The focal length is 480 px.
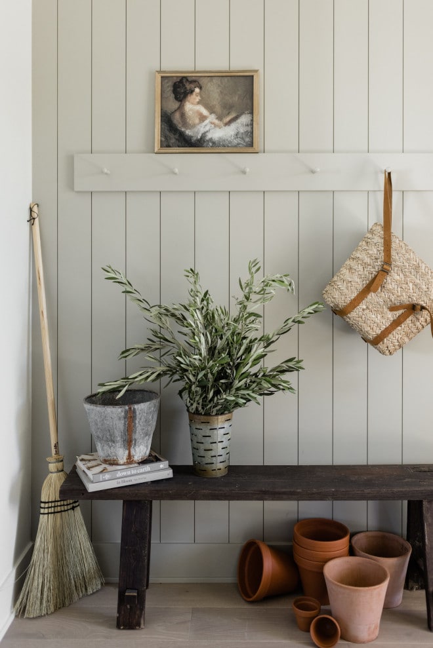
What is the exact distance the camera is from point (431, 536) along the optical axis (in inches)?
58.4

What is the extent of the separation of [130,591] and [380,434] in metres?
0.98

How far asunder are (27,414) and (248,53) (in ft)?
4.86

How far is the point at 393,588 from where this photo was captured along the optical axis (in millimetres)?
1557

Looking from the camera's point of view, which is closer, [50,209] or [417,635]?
[417,635]

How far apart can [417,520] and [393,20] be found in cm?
174

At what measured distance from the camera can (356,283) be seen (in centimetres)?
160

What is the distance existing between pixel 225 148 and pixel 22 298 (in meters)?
0.87

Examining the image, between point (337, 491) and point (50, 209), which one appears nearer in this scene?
point (337, 491)

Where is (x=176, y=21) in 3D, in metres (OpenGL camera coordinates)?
(-0.14, 1.05, -1.68)

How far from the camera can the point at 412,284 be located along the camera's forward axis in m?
1.60

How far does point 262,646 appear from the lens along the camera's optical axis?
1400 millimetres

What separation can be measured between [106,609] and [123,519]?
35 cm

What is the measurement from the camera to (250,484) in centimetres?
148

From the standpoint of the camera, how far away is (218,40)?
1680mm

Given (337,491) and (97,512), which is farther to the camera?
(97,512)

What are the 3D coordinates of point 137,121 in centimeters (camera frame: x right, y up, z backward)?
(-28, 71, -169)

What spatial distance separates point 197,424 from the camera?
150 cm

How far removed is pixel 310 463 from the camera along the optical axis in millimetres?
1742

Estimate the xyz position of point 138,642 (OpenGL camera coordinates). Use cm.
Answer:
(-23, -93, -142)

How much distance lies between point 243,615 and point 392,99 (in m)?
1.80
